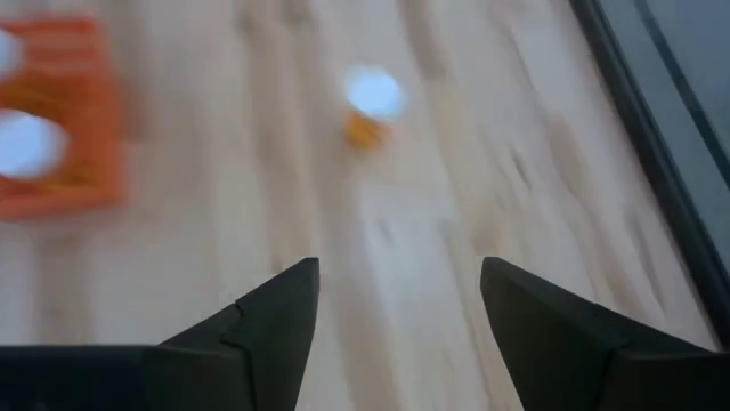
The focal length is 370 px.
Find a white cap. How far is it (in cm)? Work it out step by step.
Position in the image: (34, 138)
Endpoints: (34, 115), (34, 177)
Size in the image = 177 - 115 = 62 px
True size ~ 4.2 cm
Distance = focal length * true size / size in the image = 370 * 4.2 / 62 = 25.1 cm
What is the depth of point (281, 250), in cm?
31.3
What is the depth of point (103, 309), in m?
0.28
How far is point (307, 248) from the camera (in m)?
0.32
